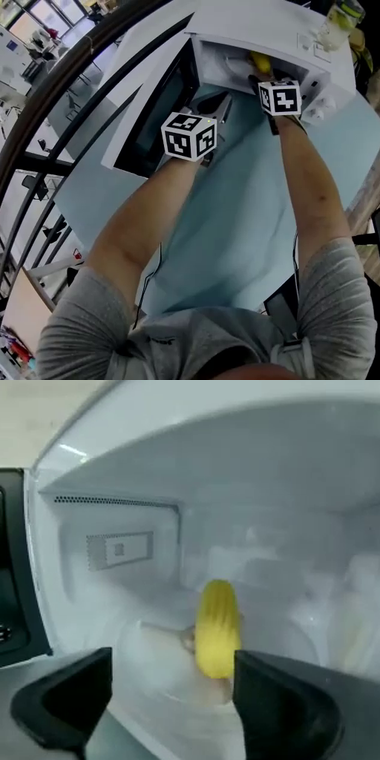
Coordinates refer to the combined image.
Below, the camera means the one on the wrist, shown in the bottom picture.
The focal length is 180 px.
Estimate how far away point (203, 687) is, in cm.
13.9
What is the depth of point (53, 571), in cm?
19.2
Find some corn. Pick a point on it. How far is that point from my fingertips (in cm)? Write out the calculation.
Where the fingertips would meet: at (160, 642), depth ≈ 10.7 cm
Corn: at (217, 628), depth ≈ 16.7 cm
Ahead = object depth − fingertip depth = 16.7 − 10.7 = 6.0 cm
Right of the fingertips ≈ 5.1 cm
Down from the fingertips ≈ 1.7 cm
Distance = √(ahead² + right² + down²) = √(6.0² + 5.1² + 1.7²) = 8.1 cm
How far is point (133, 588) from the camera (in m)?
0.302
